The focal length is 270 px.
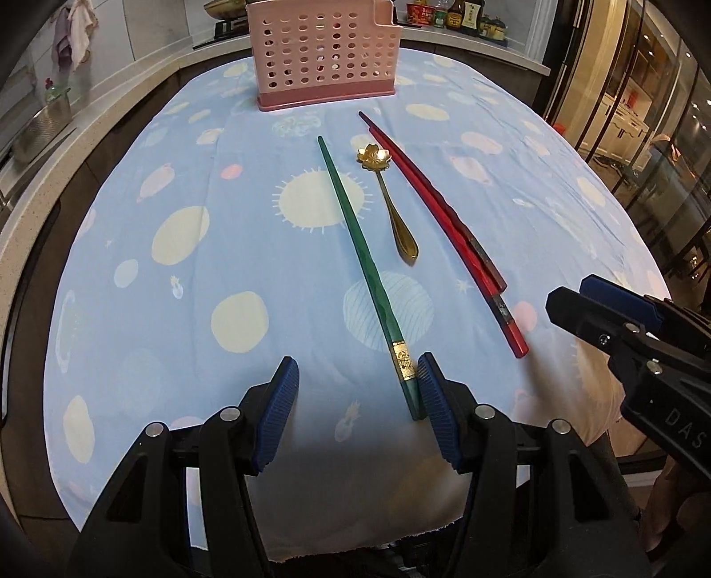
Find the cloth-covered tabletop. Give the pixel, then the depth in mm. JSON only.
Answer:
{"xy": [133, 267], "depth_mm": 152}

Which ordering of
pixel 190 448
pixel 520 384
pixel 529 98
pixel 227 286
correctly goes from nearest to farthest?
1. pixel 190 448
2. pixel 520 384
3. pixel 227 286
4. pixel 529 98

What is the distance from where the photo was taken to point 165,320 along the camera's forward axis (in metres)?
0.13

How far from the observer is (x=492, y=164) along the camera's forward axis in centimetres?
22.5

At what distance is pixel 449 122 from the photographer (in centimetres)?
26.5

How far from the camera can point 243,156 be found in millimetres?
213

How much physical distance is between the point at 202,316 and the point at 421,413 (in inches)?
4.99

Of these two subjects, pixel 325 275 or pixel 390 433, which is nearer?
pixel 390 433

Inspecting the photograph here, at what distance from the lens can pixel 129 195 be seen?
0.632 feet

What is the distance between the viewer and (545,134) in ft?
0.99

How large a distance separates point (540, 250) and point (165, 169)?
0.35m

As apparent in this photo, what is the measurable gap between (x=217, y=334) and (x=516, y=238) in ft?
0.69

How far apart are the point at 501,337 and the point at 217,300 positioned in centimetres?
16.4

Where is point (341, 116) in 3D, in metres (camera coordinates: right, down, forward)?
(-0.016, -0.187, 0.256)

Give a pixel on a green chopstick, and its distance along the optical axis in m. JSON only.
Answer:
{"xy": [360, 254], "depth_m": 0.161}

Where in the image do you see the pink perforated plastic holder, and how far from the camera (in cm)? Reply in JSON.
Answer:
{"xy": [324, 54], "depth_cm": 22.6}

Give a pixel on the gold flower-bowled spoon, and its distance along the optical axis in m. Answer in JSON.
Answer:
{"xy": [391, 200], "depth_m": 0.188}

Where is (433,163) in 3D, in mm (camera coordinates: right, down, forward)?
(67, -109, 215)

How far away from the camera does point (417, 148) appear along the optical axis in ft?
0.74

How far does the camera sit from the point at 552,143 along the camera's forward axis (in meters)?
0.29

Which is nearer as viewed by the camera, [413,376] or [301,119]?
[413,376]
